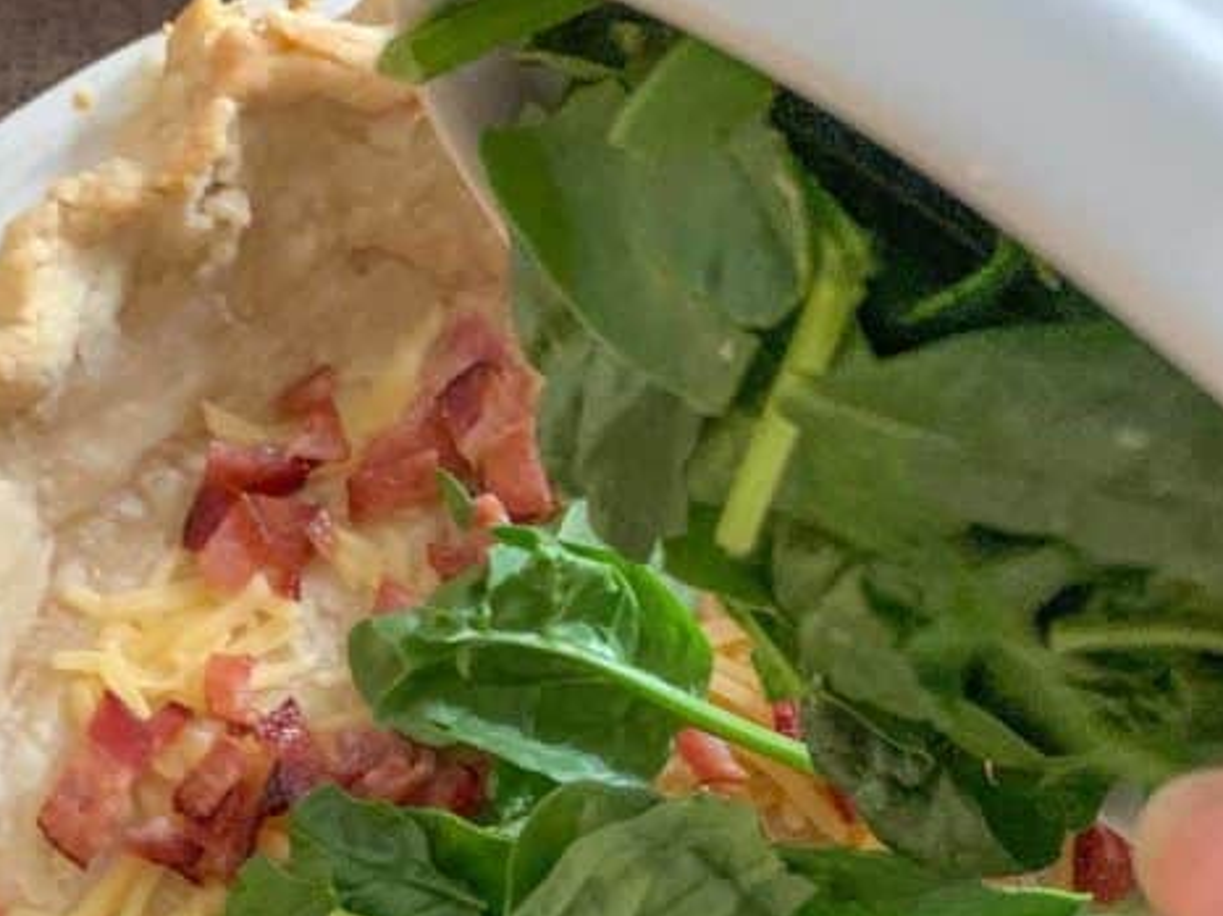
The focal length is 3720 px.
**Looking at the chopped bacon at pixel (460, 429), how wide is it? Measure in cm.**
About 3.4cm.

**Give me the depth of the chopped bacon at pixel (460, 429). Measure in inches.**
About 21.4in.

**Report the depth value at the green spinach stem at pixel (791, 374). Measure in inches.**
About 14.3in.

